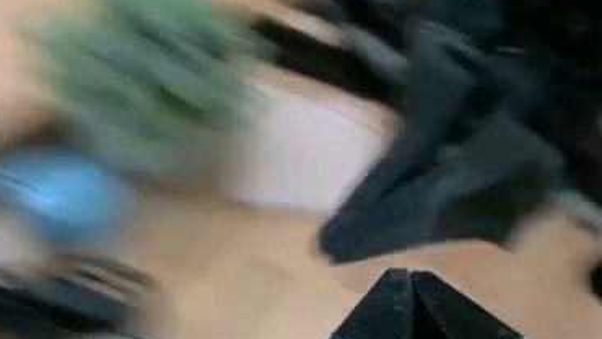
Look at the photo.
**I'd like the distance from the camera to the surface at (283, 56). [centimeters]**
63.5 centimeters

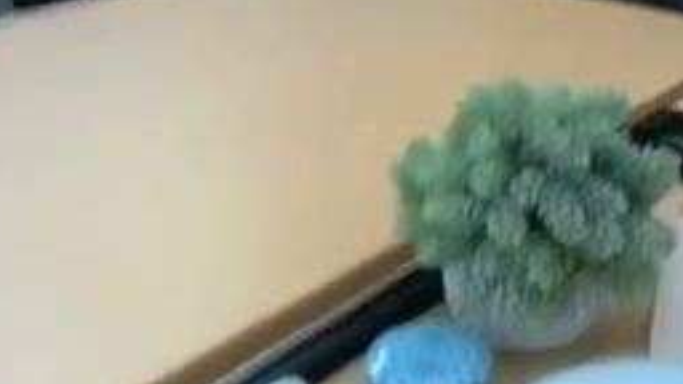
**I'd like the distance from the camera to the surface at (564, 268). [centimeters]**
39.2 centimeters

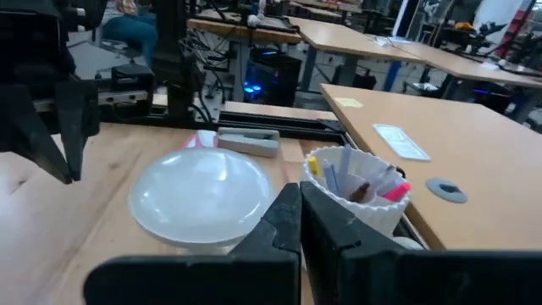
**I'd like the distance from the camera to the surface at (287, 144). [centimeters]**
59.6 centimeters

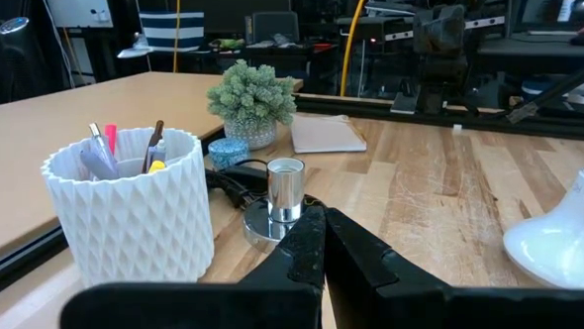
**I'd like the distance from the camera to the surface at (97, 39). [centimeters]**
388.0 centimeters

